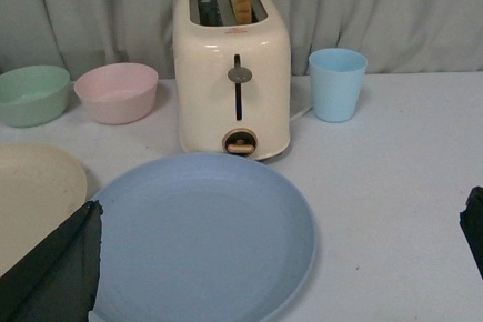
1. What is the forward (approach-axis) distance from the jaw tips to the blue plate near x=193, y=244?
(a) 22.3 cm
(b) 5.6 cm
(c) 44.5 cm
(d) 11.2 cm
(a)
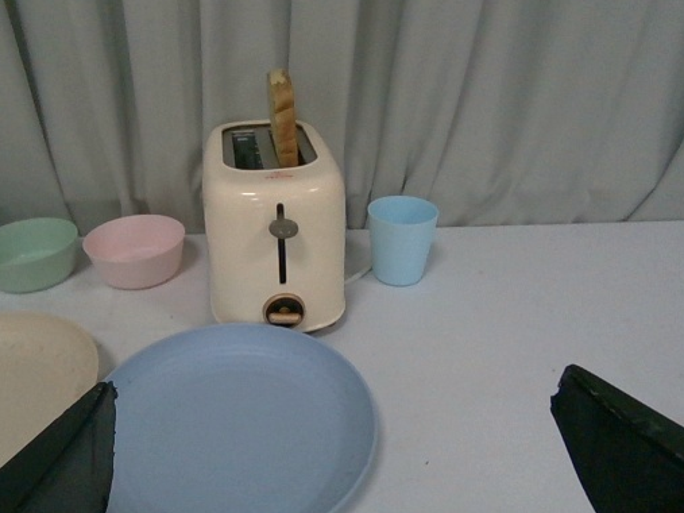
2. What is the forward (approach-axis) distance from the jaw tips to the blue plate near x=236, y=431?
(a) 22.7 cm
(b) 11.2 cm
(a)
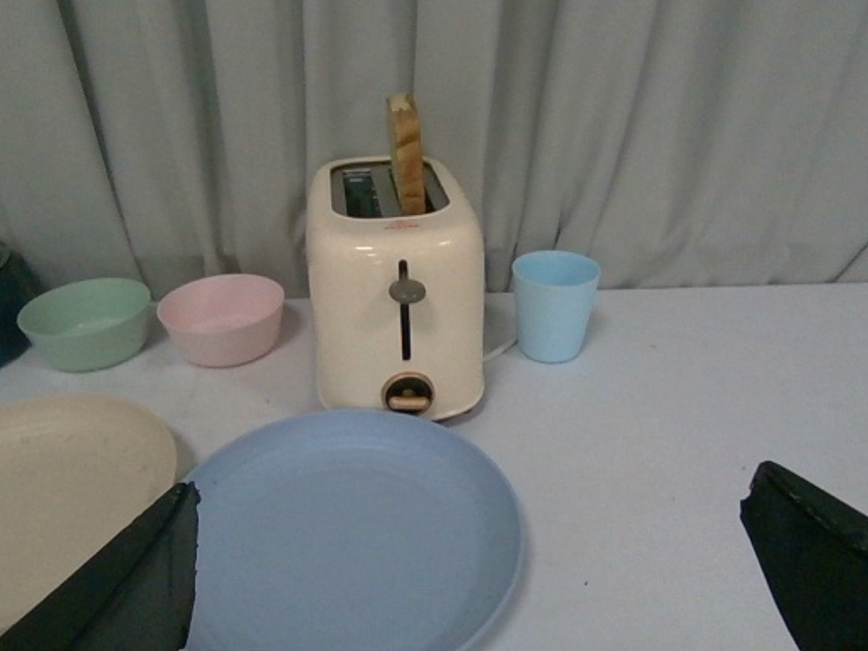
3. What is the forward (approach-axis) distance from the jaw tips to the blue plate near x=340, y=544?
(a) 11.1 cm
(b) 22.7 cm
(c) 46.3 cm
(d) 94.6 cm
(b)
